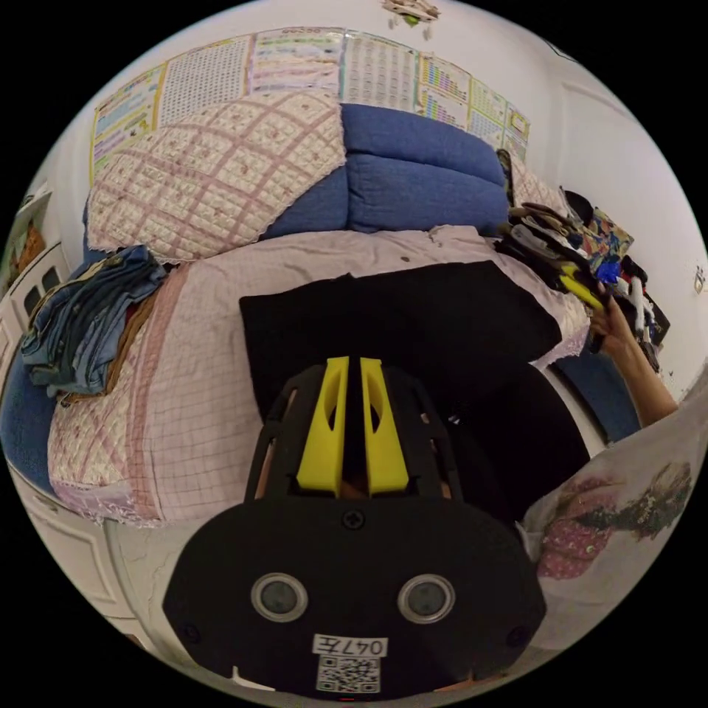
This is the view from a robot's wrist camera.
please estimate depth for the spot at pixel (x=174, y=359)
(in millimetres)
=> 397
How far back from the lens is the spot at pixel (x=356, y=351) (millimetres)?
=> 418
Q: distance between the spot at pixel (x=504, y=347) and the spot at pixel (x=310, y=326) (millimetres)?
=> 490
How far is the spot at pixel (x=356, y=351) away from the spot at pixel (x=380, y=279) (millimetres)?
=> 297
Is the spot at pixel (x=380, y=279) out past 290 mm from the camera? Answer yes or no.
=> yes
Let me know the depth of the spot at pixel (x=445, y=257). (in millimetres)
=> 852
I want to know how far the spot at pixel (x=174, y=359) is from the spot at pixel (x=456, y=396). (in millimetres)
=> 657
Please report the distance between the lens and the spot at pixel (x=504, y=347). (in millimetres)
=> 461
